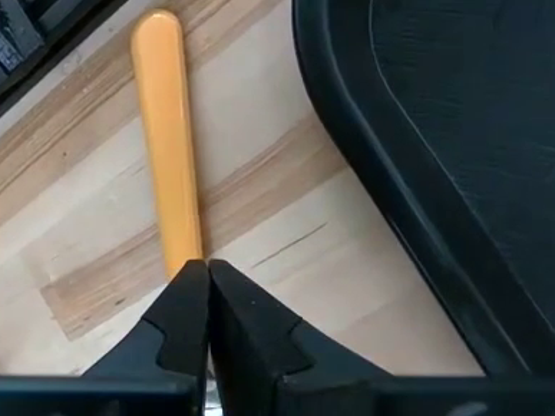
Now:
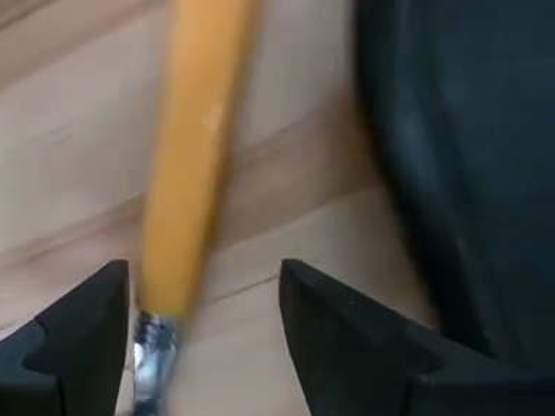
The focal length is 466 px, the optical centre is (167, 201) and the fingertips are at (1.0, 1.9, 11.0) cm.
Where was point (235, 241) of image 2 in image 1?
[263, 219]
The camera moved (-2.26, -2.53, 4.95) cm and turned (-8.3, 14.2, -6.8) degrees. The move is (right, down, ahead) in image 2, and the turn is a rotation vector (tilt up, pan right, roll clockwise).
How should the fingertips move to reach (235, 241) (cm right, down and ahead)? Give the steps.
Same point in image 1: (263, 219)
Lens distortion: small
Without the rotation = (263, 219) rotated by (8.3, -14.2, 6.8) degrees = (148, 156)
Parallax in x = 148 - 235 = -87 px
Pixels from centre = 148 - 167 = -19 px
Depth = (focal length * move right - pixels from centre * move ahead) / parallax = (466 * (-2.26) - (-19) * 4.95) / (-87) = (-1053.16 - (-94.05)) / (-87) = -959.11 / (-87) = 11.0 cm
Right of the camera = (x - centre x) * depth / focal length = (235 - 167) * 11.0 / 466 = 1.6 cm
Down from the camera = (y - centre y) * depth / focal length = (241 - 201) * 11.0 / 466 = 0.9 cm
Offset = (right, down, depth) - fingertips = (1.6, 0.9, 11.0) - (1.0, 1.9, 11.0) = (0.6, -1.0, 0.0) cm
Between the fingers? yes
